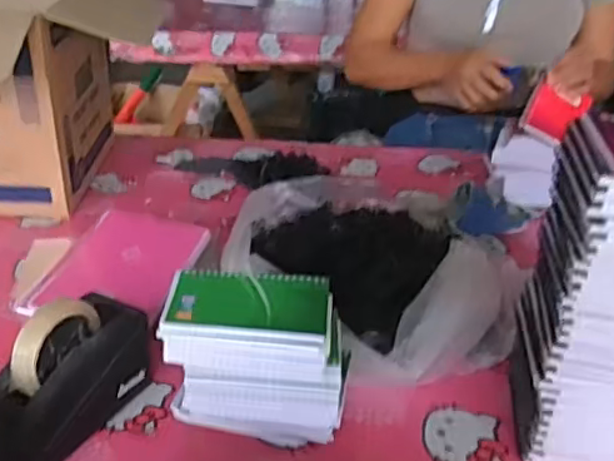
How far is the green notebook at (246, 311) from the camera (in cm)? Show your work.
Endpoints: (166, 298), (333, 321)
Physical size ≈ 14.0 cm
Size in pixels = sqrt((333 - 166)^2 + (321 - 298)^2) = 169 px
Focal length ≈ 710 px
Distance = focal length * physical size / size in pixels = 710 * 14.0 / 169 = 58.8 cm
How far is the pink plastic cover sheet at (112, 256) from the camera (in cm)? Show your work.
Endpoints: (14, 310), (210, 232)
Physical size ≈ 26.3 cm
Size in pixels = sqrt((210 - 14)^2 + (310 - 232)^2) = 211 px
Distance = focal length * physical size / size in pixels = 710 * 26.3 / 211 = 88.5 cm
